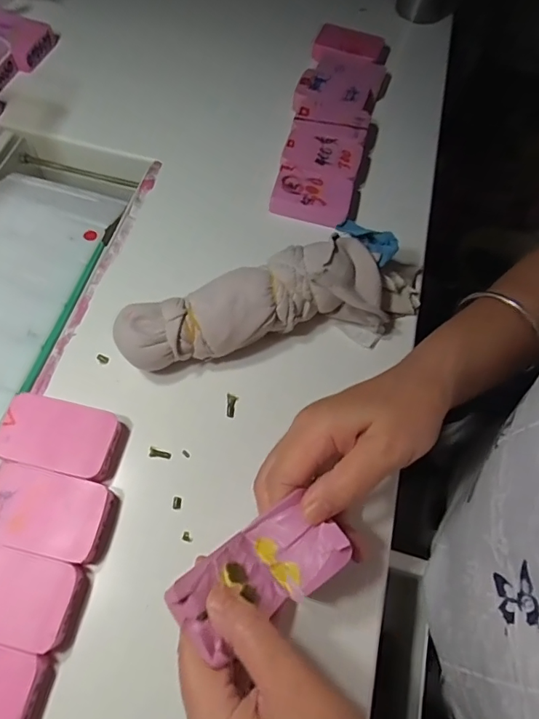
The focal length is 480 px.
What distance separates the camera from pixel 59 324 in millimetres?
352

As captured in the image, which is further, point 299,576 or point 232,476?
point 232,476

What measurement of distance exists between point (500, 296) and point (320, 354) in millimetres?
132

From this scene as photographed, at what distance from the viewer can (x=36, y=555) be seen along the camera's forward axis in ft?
0.903

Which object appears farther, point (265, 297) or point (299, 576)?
point (265, 297)

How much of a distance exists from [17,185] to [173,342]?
0.228m

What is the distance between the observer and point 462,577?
295mm

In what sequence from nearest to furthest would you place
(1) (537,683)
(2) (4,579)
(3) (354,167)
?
1. (1) (537,683)
2. (2) (4,579)
3. (3) (354,167)

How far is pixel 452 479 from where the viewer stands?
42.1 cm

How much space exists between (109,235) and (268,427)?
210 millimetres

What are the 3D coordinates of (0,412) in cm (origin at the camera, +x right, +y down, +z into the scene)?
(-18.2, 3.5, 31.5)

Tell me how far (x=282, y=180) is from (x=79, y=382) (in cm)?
24.2

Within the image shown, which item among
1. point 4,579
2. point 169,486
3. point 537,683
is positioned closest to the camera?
point 537,683

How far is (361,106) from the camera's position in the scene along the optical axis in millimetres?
467

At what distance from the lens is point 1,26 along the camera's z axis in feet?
1.523

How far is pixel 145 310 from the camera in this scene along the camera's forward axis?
31.8cm

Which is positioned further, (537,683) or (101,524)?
(101,524)

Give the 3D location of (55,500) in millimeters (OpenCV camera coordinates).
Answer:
(-131, 85, 288)

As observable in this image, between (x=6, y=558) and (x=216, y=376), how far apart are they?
6.73 inches

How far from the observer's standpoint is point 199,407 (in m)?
0.341

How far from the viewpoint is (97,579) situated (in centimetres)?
28.9

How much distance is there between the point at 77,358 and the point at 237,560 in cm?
18.3

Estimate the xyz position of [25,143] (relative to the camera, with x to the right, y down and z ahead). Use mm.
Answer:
(-234, -207, 437)
